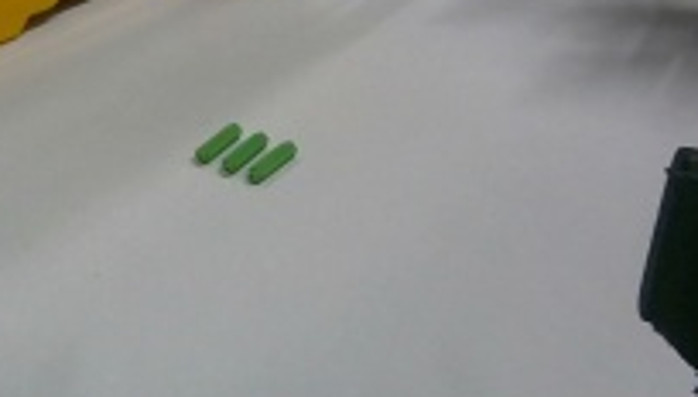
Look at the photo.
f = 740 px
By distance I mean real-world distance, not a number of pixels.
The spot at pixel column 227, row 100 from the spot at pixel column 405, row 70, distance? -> About 93mm
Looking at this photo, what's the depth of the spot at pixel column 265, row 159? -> About 269mm
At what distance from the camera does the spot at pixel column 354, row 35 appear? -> About 381mm
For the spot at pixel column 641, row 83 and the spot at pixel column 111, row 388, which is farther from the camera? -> The spot at pixel column 641, row 83
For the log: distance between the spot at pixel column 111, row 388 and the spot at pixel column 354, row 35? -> About 248mm
